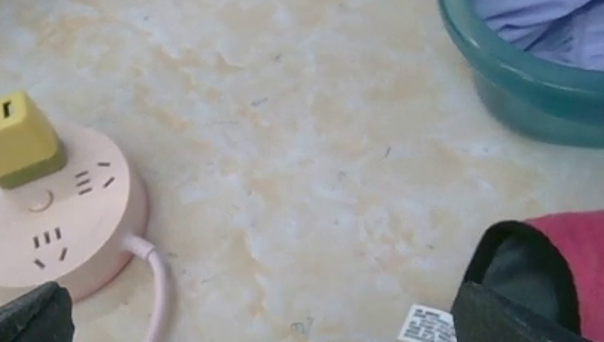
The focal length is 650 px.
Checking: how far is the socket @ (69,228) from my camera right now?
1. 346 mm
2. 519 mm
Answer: 1
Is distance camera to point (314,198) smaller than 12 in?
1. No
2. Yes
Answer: 1
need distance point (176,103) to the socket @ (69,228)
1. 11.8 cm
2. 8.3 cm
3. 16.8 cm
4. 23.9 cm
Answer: 1
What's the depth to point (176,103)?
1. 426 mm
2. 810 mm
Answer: 1
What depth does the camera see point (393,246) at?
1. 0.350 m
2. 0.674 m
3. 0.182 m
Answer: 1
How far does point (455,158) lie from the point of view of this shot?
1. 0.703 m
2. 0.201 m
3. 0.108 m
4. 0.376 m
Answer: 4
